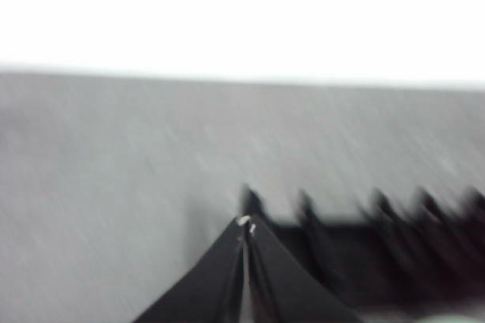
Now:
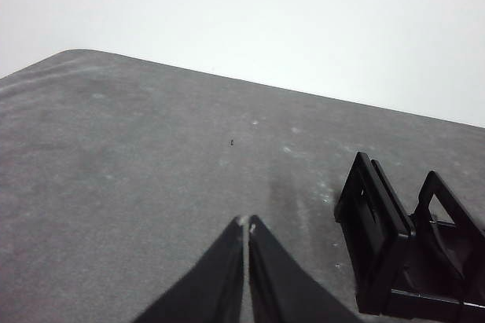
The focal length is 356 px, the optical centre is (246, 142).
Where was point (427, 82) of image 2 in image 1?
[331, 51]
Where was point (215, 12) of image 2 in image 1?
[116, 12]
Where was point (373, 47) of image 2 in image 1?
[278, 27]
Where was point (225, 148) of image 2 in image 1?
[144, 173]
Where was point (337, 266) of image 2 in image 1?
hidden
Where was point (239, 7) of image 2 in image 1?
[139, 4]
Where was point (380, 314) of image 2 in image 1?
hidden
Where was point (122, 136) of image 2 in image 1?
[45, 183]
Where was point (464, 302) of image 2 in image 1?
hidden
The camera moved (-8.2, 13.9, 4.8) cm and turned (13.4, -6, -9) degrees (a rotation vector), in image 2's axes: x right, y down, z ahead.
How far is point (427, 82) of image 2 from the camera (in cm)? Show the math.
In image 1: (331, 51)
Lens distortion: small
Corrected for the turn = (331, 51) rotated by (-13.4, 6, 9) degrees = (376, 152)
Shift in y = 152 - 82 = 70 px
Pixels from centre = 152 - 142 = 10 px
Depth = (focal length × move down - pixels from centre × move ahead) / shift = (356 × 13.9 - 10 × 4.8) / 70 = (4948.4 - 48) / 70 = 4900.4 / 70 = 70.0 cm
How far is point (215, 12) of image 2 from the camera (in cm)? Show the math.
In image 1: (116, 12)
Lens distortion: small
Corrected for the turn = (116, 12) rotated by (-13.4, 6, 9) degrees = (177, 88)
Shift in y = 88 - 12 = 76 px
Pixels from centre = 88 - 142 = -54 px
Depth = (focal length × move down - pixels from centre × move ahead) / shift = (356 × 13.9 - (-54) × 4.8) / 76 = (4948.4 - (-259.2)) / 76 = 5207.6 / 76 = 68.5 cm
